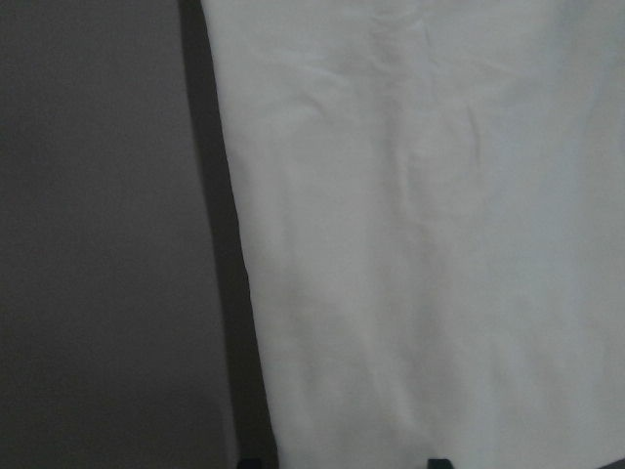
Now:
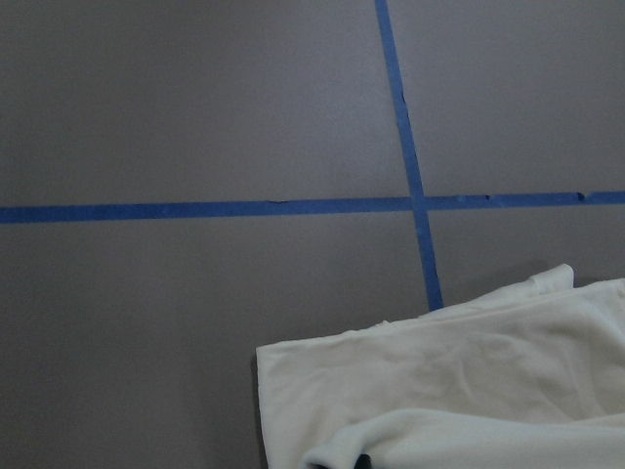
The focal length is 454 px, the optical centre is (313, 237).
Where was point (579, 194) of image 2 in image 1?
out of view
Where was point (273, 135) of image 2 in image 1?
out of view
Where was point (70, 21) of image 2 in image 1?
out of view
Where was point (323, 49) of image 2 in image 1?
out of view
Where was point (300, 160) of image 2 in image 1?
out of view
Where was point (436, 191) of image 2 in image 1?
out of view
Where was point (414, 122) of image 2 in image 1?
out of view
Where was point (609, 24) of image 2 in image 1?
out of view
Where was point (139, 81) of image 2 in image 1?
out of view
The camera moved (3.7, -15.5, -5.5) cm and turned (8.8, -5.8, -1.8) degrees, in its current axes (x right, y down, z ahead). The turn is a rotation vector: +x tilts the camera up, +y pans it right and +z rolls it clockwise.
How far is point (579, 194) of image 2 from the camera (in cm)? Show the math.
In image 1: out of view, so can't triangulate
Depth ~ 33.5 cm
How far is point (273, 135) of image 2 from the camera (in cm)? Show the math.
In image 1: out of view, so can't triangulate
Depth ~ 30.9 cm
